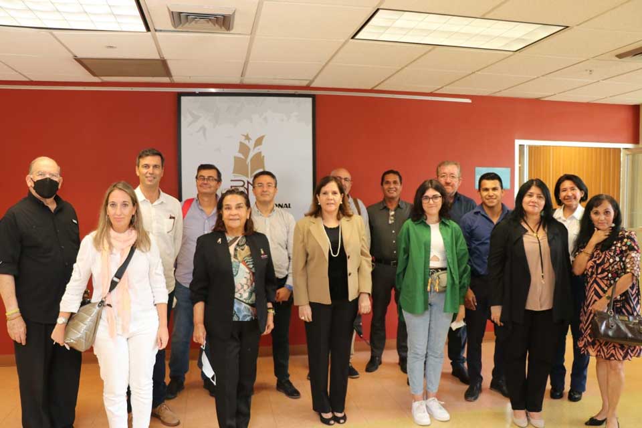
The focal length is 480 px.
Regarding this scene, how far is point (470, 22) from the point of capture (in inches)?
130

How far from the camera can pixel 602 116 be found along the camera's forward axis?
599cm

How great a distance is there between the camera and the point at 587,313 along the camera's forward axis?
10.8 ft

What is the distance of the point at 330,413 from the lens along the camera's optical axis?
3.37 metres

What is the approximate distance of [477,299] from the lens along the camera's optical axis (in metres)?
3.86

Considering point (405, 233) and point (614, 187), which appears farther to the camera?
point (614, 187)

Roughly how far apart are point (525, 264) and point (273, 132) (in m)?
2.86

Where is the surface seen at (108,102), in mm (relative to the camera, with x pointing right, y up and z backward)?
(-2137, 1117, -4773)

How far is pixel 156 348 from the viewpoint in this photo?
2.74 meters

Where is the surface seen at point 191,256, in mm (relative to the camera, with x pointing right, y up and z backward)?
(-1017, -334, -3738)

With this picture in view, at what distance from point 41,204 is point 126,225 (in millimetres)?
722

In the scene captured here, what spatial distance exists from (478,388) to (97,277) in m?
2.99

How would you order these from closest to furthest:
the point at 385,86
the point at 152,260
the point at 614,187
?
1. the point at 152,260
2. the point at 385,86
3. the point at 614,187

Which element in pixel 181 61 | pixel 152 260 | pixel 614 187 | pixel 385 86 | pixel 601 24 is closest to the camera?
pixel 152 260

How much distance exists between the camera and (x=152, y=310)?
273 cm

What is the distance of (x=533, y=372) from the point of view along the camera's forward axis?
128 inches

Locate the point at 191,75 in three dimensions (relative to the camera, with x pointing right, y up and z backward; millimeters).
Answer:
(-1230, 1319, -4523)

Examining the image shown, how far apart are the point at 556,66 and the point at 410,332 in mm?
2835

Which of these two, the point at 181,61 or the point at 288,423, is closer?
the point at 288,423

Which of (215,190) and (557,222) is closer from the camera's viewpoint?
(557,222)

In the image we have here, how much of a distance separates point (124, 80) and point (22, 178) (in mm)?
1401

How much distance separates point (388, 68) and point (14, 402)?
4.24 m

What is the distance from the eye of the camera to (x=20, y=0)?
9.37ft
